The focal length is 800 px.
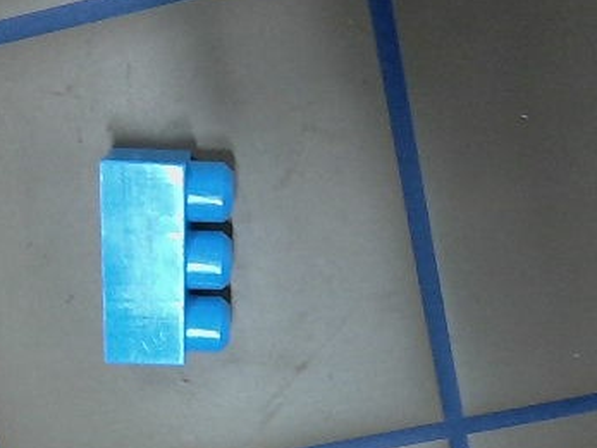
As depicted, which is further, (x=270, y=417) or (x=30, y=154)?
(x=270, y=417)

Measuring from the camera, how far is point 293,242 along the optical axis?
1.249 ft

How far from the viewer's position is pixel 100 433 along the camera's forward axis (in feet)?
1.323

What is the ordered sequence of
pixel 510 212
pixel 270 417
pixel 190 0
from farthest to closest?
pixel 270 417, pixel 510 212, pixel 190 0

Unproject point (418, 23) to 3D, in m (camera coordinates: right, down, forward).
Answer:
(0.052, -0.087, 0.356)

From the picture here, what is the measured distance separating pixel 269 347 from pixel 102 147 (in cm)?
12.7

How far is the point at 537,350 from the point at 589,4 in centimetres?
16.3

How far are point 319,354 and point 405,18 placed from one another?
0.163 metres

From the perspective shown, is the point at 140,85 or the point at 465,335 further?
the point at 465,335

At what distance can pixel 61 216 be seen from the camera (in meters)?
0.372

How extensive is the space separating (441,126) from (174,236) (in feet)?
0.427

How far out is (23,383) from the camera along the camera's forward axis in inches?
15.51

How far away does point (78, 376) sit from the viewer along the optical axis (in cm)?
39.4

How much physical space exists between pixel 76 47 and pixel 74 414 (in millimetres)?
183

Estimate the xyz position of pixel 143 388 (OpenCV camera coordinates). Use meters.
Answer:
(-0.079, 0.083, 0.398)

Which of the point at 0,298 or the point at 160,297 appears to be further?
the point at 0,298

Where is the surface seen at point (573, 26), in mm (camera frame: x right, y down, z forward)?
(119, -85, 359)

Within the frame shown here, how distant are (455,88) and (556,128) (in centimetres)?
5.0

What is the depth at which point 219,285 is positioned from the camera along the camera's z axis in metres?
0.358

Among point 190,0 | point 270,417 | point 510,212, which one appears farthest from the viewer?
point 270,417

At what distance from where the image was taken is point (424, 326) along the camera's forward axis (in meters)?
0.395

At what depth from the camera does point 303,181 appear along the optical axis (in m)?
0.373

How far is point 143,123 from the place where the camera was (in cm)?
36.2
